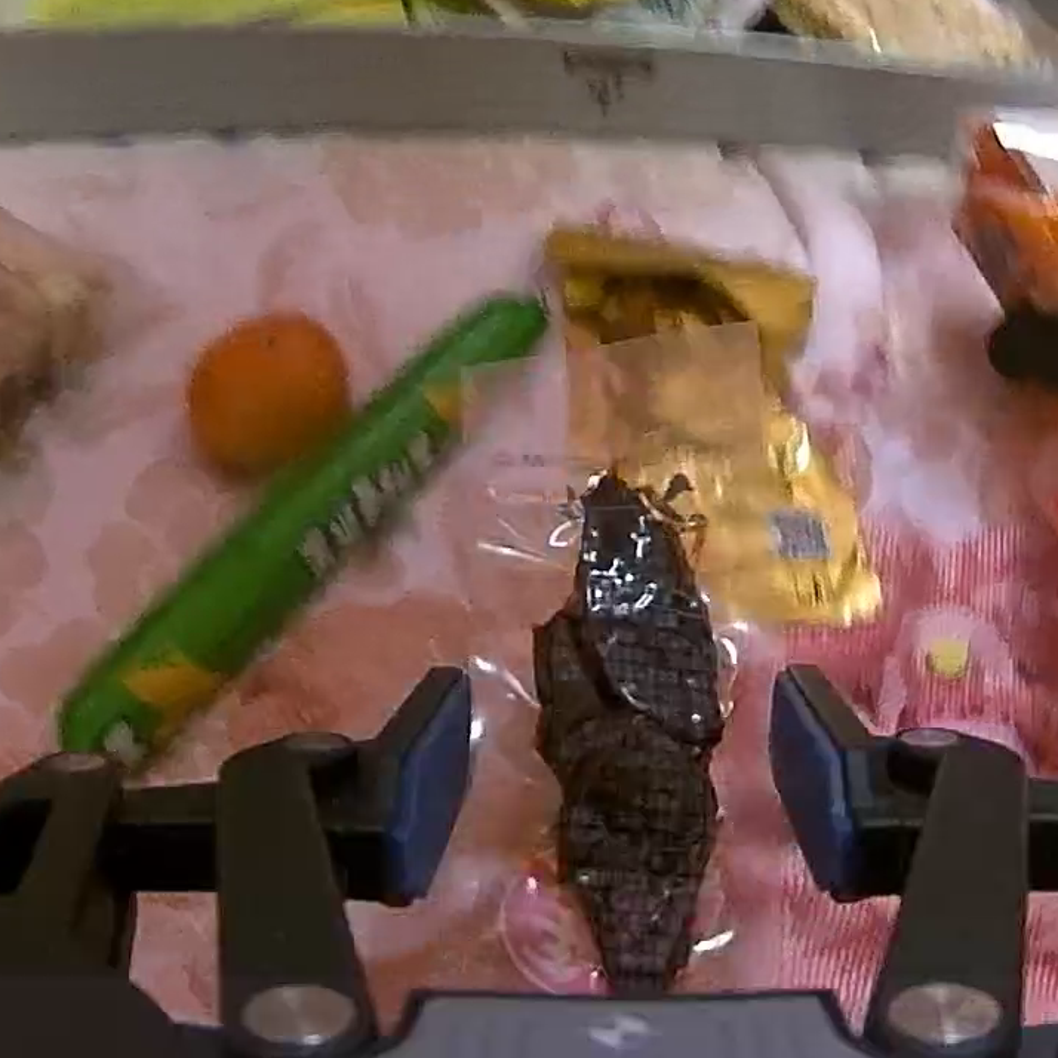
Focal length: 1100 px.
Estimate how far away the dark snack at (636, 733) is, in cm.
14.7
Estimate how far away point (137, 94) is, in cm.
25.7
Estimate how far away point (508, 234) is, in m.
0.27
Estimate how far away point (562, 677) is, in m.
0.15
